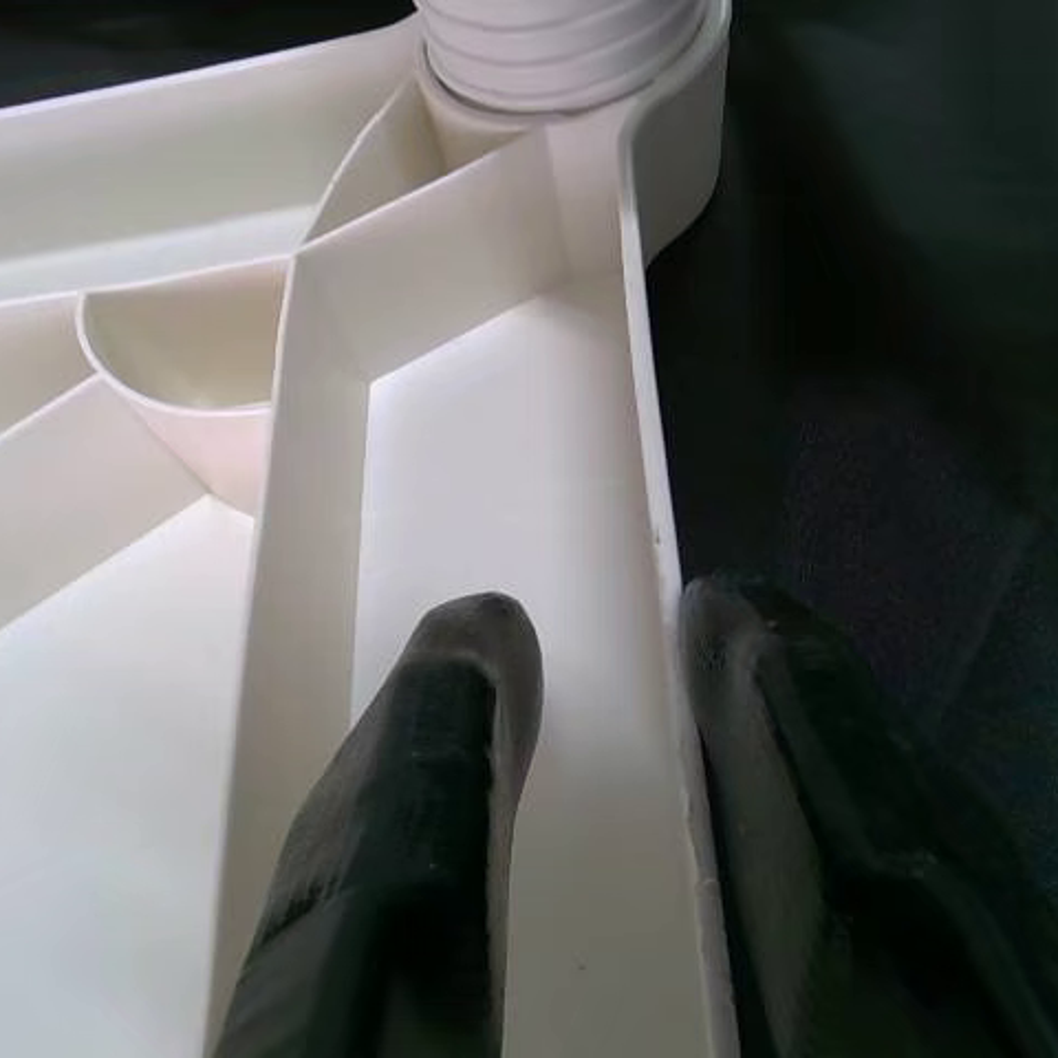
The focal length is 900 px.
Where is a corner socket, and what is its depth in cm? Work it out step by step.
Position in the image: (563, 45)
Opposite edges: (426, 58), (673, 58)
Size in the image = 673 - 426 = 247 px
Actual size ≈ 4.3 cm
Depth = focal length * actual size / size in the image = 900 * 4.3 / 247 = 15.7 cm
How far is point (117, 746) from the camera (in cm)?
16.0
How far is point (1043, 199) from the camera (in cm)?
16.4
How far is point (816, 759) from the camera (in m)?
0.07
